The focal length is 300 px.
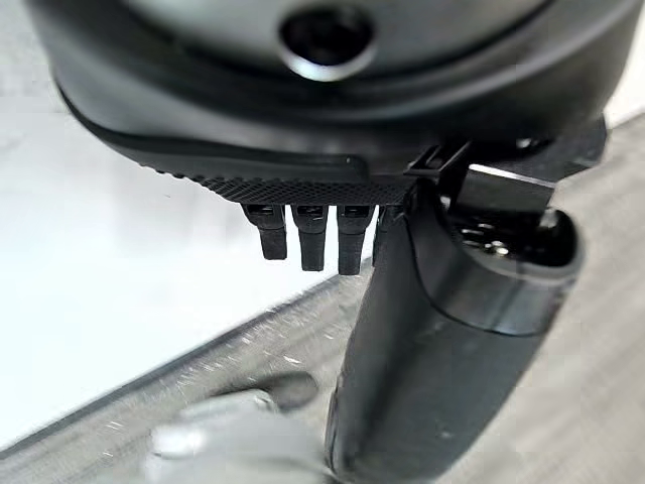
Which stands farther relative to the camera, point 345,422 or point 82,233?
point 82,233

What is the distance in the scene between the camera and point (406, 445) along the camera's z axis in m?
0.07

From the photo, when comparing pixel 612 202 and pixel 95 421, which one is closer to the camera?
pixel 95 421

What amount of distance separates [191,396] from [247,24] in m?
0.59

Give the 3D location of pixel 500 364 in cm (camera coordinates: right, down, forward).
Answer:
(3.1, 2.1, 5.8)

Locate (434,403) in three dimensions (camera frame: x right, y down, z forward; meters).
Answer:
(0.021, 0.033, 0.066)

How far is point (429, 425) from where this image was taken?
70 mm

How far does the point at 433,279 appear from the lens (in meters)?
0.06

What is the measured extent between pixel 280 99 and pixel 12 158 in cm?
21.1

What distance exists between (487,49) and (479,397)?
6.3 centimetres

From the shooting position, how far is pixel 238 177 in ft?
0.24

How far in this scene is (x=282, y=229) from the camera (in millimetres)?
137

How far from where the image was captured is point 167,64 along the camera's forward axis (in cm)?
4.8

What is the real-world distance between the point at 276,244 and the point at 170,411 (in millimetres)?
511

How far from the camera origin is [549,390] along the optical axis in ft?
1.94

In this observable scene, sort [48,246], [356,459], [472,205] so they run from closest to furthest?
[472,205]
[356,459]
[48,246]

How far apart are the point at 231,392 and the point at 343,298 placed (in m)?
0.25

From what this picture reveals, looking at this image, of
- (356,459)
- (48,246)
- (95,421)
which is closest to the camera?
(356,459)

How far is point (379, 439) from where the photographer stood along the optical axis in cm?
7.8

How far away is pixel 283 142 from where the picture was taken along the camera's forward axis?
0.06 metres

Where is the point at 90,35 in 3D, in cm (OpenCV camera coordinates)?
(-3.7, -3.2, 4.5)

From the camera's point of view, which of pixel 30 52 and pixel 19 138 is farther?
pixel 19 138
